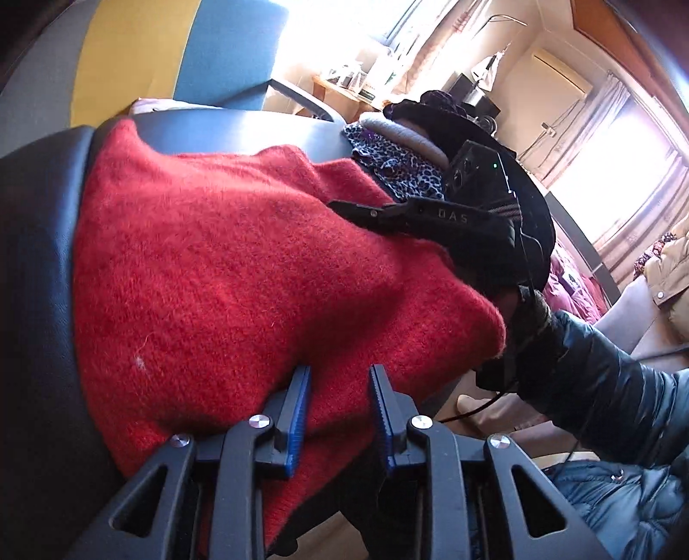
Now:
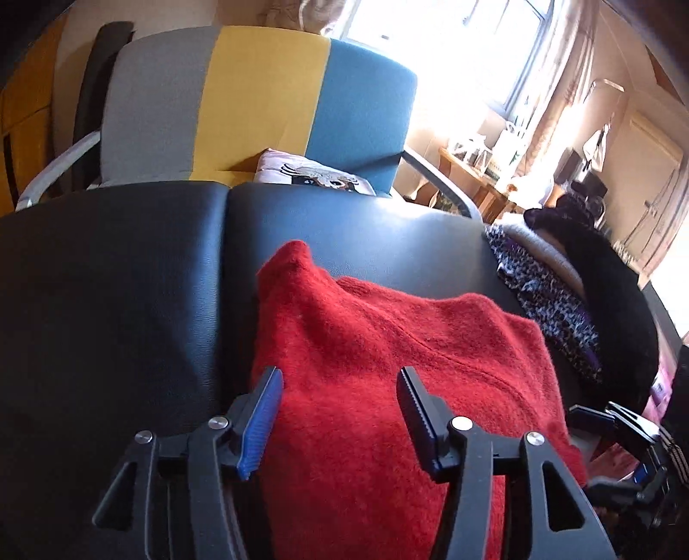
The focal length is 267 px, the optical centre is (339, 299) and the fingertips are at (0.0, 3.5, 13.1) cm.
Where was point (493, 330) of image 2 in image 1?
[301, 166]
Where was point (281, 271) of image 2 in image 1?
[106, 146]
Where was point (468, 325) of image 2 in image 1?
[276, 158]
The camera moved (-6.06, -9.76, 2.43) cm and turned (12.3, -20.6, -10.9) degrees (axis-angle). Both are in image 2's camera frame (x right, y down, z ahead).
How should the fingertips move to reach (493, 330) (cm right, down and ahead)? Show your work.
Same point in image 1: (301, 166)
Lens distortion: too large to triangulate
Estimated depth ≈ 19.2 cm
Right of the camera ≈ 12.7 cm
Down from the camera ≈ 2.6 cm
Offset = (right, down, depth) − fingertips = (12.7, 2.6, 19.2) − (0.0, 3.5, 13.1) = (12.7, -0.9, 6.1) cm
Between the fingers? no
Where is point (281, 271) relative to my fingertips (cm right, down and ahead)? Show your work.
Same point in image 1: (106, 146)
Lens distortion: too large to triangulate
Estimated depth ≈ 19.2 cm
Right of the camera = (x − centre x) × depth ÷ focal length = (281 − 339) × 19.2 ÷ 267 = -4.2 cm
Down from the camera = (y − centre y) × depth ÷ focal length = (271 − 299) × 19.2 ÷ 267 = -2.0 cm
Offset = (right, down, depth) − fingertips = (-4.2, -2.0, 19.2) − (0.0, 3.5, 13.1) = (-4.2, -5.5, 6.1) cm
Between the fingers? no
